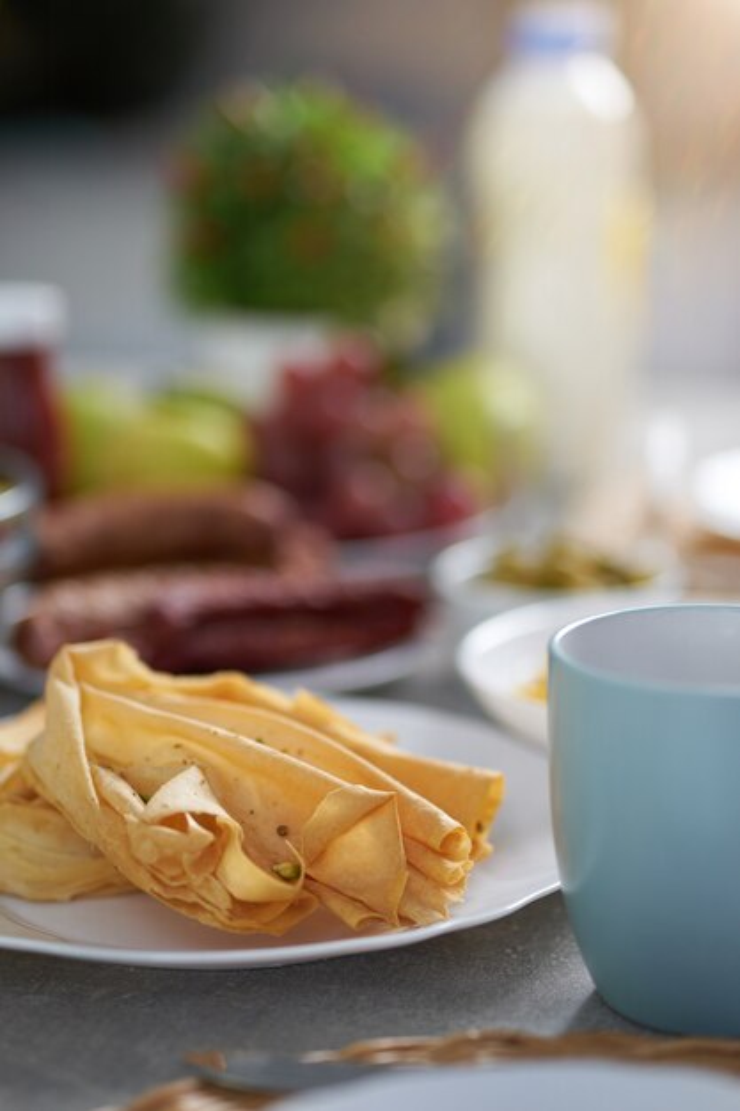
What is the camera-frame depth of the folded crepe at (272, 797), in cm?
57.6
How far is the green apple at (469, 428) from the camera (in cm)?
115.0
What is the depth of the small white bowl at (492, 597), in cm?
91.0
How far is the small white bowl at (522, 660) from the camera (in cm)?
82.2
